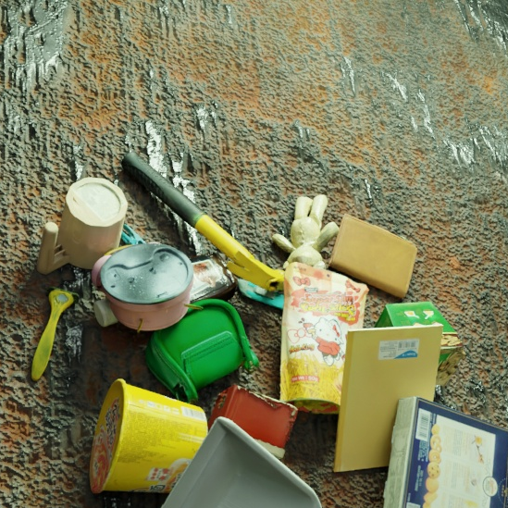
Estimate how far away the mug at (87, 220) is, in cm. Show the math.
Edges: (87, 177), (88, 270)
Physical span: about 12.5 cm
Span in pixels = sqrt((88 - 87)^2 + (270 - 177)^2) = 93 px
Focal length: about 850 px
Depth = focal length * physical span / span in pixels = 850 * 12.5 / 93 = 114.2 cm
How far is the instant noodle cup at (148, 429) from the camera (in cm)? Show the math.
Edges: (93, 434), (207, 434)
Physical span: about 13.7 cm
Span in pixels = 207 - 93 = 114 px
Depth = focal length * physical span / span in pixels = 850 * 13.7 / 114 = 102.1 cm
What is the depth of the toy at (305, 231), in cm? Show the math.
Edges: (319, 194), (319, 268)
Physical span: about 11.4 cm
Span in pixels = 268 - 194 = 74 px
Depth = focal length * physical span / span in pixels = 850 * 11.4 / 74 = 130.9 cm
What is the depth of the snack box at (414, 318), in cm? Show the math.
Edges: (385, 305), (455, 370)
Physical span: about 14.0 cm
Span in pixels = sqrt((455 - 385)^2 + (370 - 305)^2) = 96 px
Depth = focal length * physical span / span in pixels = 850 * 14.0 / 96 = 124.0 cm
